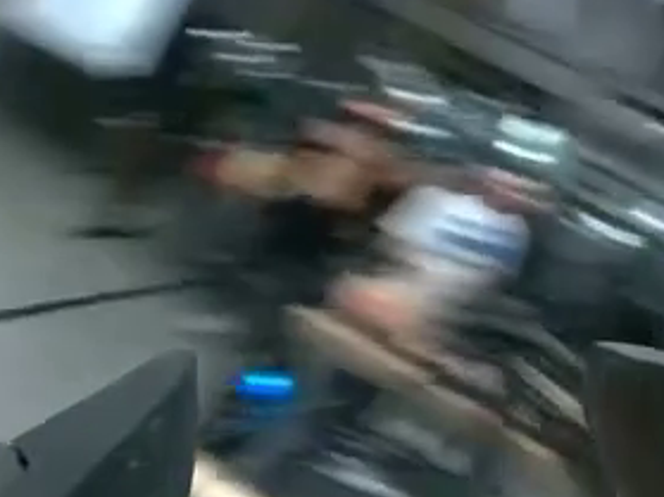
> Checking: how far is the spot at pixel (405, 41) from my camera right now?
321 cm
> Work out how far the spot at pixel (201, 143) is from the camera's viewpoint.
341 cm
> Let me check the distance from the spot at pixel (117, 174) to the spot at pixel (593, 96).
208 cm
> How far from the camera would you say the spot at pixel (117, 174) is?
351 cm
